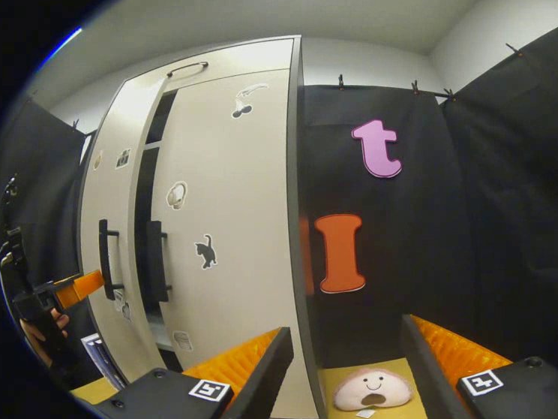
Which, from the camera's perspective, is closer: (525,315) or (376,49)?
(525,315)

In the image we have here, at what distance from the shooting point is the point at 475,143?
0.678m

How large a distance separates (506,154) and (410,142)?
0.388 metres

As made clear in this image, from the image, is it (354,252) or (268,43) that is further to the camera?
(354,252)

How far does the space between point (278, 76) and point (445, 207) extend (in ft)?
2.517

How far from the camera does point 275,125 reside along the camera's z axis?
0.373 metres

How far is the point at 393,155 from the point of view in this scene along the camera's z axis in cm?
79.8

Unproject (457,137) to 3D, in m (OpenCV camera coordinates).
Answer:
(0.736, -0.373, 0.779)

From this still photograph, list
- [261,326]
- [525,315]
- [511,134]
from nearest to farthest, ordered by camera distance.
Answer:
[261,326]
[525,315]
[511,134]

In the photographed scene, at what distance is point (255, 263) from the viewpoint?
1.107 feet

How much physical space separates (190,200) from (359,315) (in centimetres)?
70.5

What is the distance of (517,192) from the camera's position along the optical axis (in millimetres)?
501

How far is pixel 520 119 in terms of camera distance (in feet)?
1.455

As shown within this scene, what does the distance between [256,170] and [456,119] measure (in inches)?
37.99

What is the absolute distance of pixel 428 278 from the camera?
710 mm

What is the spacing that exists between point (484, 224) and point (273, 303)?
831 millimetres

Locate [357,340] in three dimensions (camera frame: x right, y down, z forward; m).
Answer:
(0.259, 0.546, 0.723)

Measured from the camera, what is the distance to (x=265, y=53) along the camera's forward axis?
422mm

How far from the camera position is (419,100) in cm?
85.1

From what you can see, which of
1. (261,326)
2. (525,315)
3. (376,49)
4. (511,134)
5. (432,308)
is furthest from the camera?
(376,49)

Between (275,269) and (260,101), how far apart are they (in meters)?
0.315

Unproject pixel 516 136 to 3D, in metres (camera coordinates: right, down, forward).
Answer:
(0.777, -0.315, 0.479)

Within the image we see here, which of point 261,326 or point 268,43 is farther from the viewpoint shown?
point 268,43
